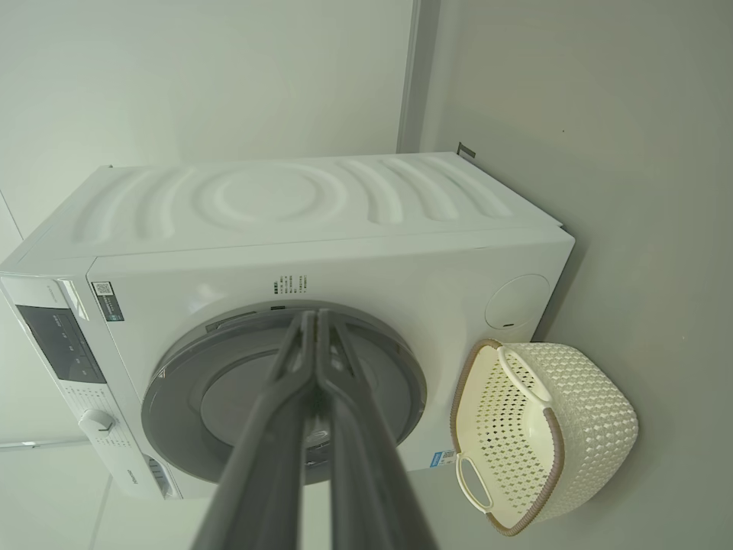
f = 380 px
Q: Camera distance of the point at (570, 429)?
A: around 47.6 centimetres
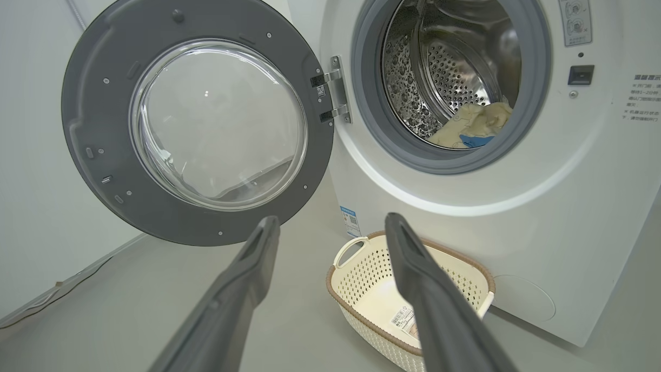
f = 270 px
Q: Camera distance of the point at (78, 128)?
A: around 35.8 centimetres
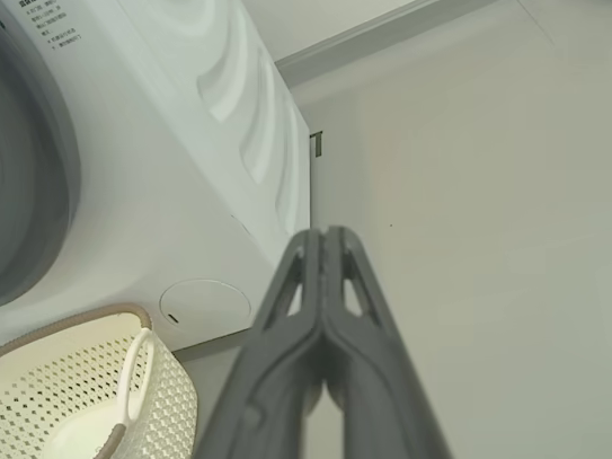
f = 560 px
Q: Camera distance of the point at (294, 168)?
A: around 79.4 centimetres
